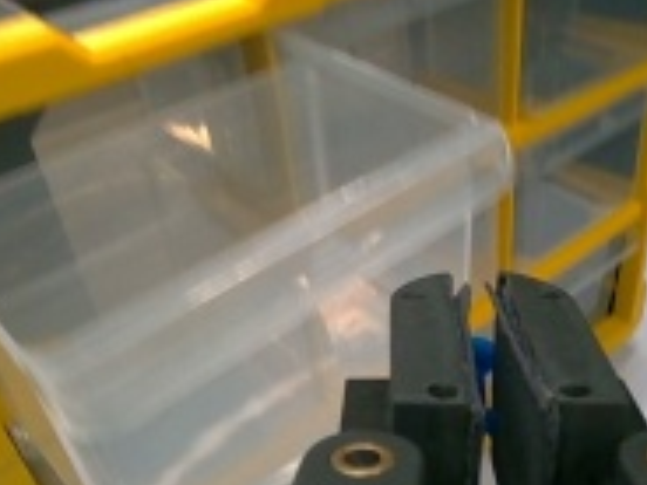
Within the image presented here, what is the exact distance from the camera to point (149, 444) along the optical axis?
173mm

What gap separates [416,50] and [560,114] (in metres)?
0.098

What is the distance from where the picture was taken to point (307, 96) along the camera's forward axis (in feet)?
0.771

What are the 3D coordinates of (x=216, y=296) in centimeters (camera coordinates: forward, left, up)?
(14.4, 2.0, -1.0)

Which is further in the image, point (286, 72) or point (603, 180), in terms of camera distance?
point (603, 180)

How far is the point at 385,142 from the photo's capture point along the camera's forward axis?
0.216 m

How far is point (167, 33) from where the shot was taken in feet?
0.730

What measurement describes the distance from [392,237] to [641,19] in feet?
0.925

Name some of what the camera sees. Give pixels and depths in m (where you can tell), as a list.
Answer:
- pulled-out drawer (230, 296): 0.146 m
- blue pushpin (483, 360)

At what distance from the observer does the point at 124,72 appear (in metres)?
0.217

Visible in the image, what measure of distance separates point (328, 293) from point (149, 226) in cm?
7.7

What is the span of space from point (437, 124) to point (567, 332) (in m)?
0.110

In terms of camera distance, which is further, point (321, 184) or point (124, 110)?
point (321, 184)

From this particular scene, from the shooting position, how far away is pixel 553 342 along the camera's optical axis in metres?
0.089

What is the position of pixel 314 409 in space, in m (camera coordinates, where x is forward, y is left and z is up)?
(0.202, 0.002, -0.045)

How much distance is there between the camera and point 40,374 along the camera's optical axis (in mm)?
129

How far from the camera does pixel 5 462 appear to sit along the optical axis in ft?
0.776

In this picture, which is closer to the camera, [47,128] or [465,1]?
[47,128]
